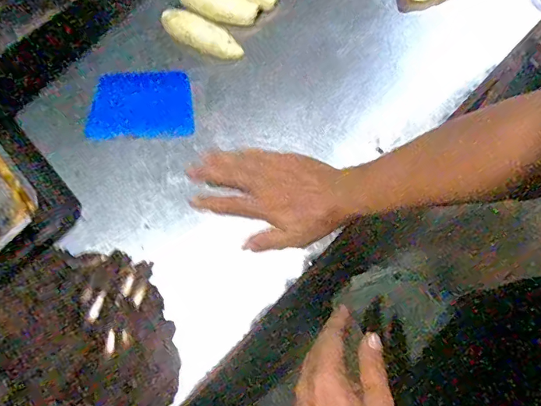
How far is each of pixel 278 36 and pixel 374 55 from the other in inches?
4.77

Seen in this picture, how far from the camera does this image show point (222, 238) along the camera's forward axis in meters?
0.49

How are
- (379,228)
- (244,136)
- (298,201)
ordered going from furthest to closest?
(244,136) > (298,201) > (379,228)

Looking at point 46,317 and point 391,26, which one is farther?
point 391,26

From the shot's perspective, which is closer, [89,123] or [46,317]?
[46,317]

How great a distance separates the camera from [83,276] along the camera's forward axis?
0.49 metres

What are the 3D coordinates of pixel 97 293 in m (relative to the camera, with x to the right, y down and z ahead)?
(-0.184, 0.096, 0.480)

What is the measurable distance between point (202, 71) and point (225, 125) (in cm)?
8.0

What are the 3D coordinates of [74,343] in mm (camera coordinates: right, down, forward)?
(-198, 142, 458)

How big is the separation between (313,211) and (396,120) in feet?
0.56

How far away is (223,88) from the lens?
1.778 ft

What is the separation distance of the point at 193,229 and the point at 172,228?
23 millimetres

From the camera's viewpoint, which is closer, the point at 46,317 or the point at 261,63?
the point at 46,317

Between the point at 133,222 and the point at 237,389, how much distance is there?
21.2cm

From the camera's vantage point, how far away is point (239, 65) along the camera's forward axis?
0.55 m

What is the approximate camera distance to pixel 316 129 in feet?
1.68

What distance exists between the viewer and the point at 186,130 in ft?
1.73

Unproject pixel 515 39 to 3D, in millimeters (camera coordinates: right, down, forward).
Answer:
(297, -198, 527)

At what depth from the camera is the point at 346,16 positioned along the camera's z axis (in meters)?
0.56

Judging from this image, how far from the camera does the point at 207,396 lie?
1.432ft

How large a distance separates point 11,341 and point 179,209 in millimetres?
206

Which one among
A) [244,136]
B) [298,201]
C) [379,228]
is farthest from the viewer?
[244,136]

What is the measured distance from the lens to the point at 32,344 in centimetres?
44.8
